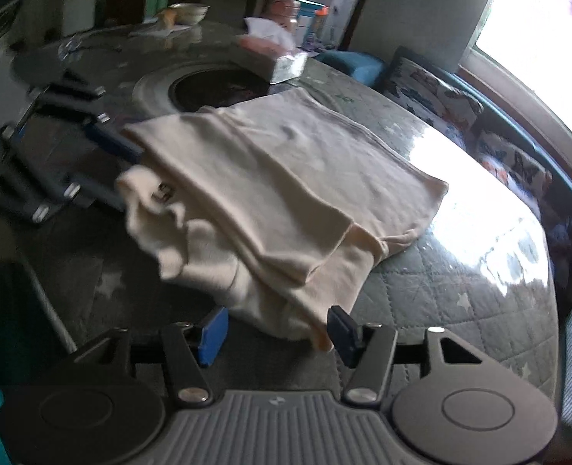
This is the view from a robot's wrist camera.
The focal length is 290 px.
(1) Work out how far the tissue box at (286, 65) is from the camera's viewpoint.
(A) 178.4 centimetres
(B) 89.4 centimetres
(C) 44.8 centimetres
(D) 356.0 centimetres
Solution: C
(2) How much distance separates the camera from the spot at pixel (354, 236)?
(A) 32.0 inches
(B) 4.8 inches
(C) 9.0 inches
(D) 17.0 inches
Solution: C
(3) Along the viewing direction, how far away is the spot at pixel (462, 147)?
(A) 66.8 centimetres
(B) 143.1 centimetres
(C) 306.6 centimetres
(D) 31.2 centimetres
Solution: B
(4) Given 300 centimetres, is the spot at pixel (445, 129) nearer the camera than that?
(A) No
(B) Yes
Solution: B
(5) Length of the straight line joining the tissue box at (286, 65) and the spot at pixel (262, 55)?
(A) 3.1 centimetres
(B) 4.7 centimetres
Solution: B
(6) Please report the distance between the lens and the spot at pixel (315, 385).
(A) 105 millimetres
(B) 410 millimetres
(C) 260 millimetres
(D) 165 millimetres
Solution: D
